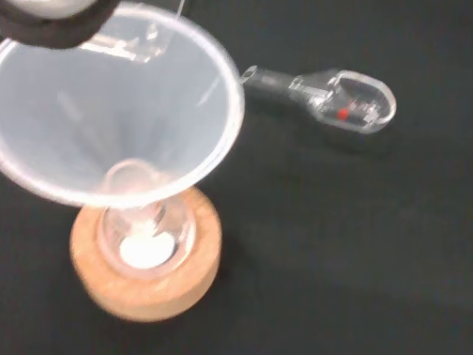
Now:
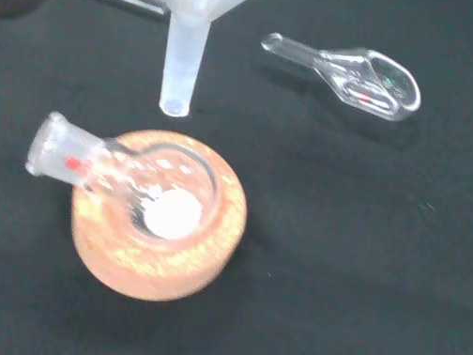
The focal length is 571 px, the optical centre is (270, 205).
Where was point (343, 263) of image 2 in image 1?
[323, 272]
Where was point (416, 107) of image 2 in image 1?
[390, 118]
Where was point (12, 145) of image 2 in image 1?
[30, 200]
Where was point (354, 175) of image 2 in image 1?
[333, 189]
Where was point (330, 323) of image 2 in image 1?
[311, 327]
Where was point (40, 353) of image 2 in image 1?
out of view
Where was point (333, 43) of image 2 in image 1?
[312, 67]
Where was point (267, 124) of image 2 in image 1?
[250, 153]
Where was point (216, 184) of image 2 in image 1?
[189, 218]
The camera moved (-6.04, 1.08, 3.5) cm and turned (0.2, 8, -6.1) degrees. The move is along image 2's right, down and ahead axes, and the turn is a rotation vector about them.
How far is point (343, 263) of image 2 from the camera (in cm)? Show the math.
Match in image 1: (323, 272)
Lens distortion: small
Corrected for the turn = (323, 272) rotated by (-0.2, -8, 6.1) degrees = (236, 275)
Shift in x = 236 - 343 = -107 px
Pixels from centre = 236 - 270 = -34 px
Depth = (focal length * move right - pixels from centre * move ahead) / shift = (571 * (-6.04) - (-34) * 3.5) / (-107) = (-3448.84 - (-119)) / (-107) = -3329.84 / (-107) = 31.1 cm
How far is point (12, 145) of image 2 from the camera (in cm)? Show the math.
Match in image 1: (30, 200)
Lens distortion: small
Corrected for the turn = (30, 200) rotated by (-0.2, -8, 6.1) degrees = (-68, 170)
Shift in x = -68 - 12 = -80 px
Pixels from centre = -68 - 270 = -338 px
Depth = (focal length * move right - pixels from centre * move ahead) / shift = (571 * (-6.04) - (-338) * 3.5) / (-80) = (-3448.84 - (-1183)) / (-80) = -2265.84 / (-80) = 28.3 cm
